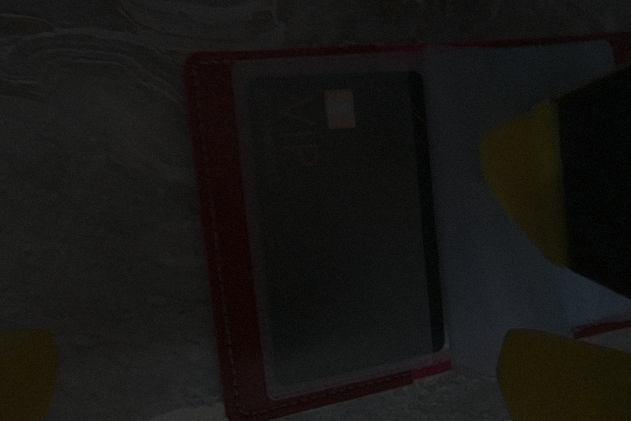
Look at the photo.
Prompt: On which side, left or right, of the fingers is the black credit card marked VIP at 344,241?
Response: right

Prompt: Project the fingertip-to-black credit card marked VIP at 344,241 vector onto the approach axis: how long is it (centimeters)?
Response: 4.1 cm

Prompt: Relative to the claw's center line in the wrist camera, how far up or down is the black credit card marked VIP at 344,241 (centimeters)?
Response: 0.2 cm up

